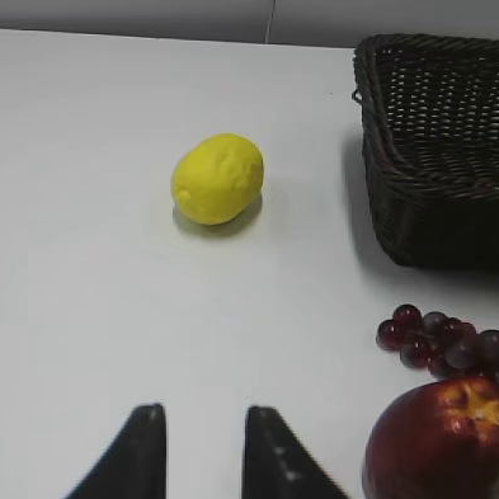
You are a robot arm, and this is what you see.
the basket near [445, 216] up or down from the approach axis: down
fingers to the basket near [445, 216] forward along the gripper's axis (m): 0.281
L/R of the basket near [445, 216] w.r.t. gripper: right
